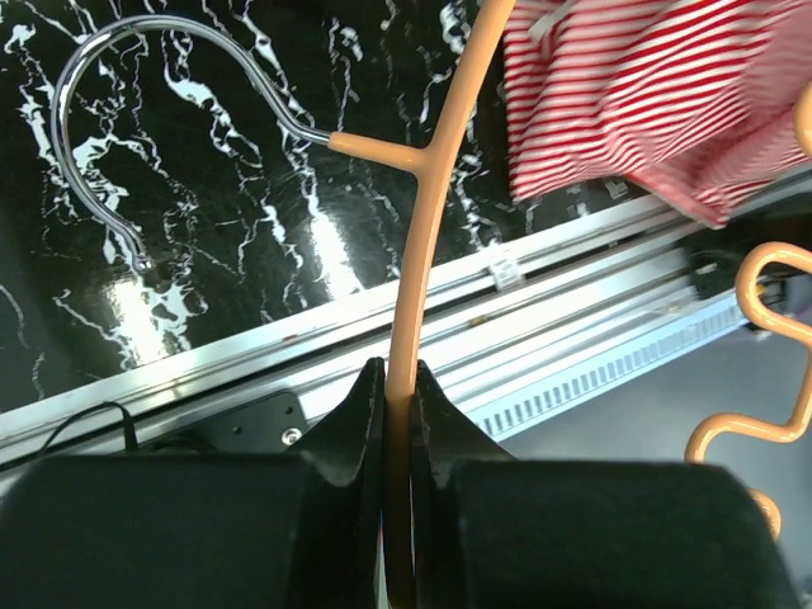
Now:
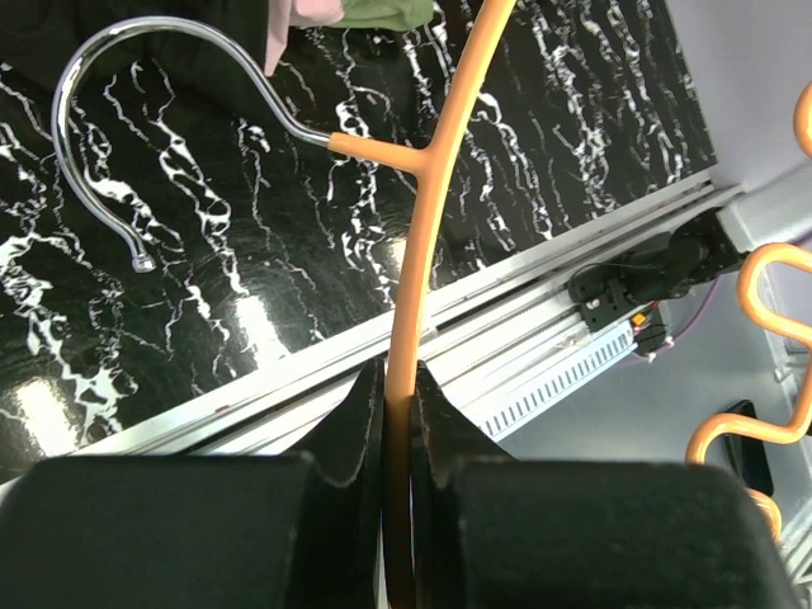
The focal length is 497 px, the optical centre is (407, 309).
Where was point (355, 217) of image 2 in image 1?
hidden
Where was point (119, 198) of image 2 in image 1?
[199, 102]
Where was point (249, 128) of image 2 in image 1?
[341, 31]
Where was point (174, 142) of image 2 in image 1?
[259, 42]
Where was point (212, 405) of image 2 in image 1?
[280, 333]
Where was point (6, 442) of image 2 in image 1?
[83, 346]
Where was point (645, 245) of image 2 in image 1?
[780, 206]
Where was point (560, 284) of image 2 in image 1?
[669, 242]
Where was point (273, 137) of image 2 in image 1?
[367, 43]
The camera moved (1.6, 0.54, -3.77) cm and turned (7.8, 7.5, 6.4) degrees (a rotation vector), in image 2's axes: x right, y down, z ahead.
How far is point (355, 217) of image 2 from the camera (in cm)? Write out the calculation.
Match in image 1: hidden, so can't triangulate
Depth by eye ≈ 46.8 cm
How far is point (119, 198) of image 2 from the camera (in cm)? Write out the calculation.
Match in image 1: (199, 102)
Lens distortion: small
With the camera's turn undone = (199, 102) rotated by (-7.8, -7.5, -6.4) degrees = (110, 195)
Shift in x = 110 - 119 = -9 px, too small to triangulate
Depth by eye ≈ 38.0 cm
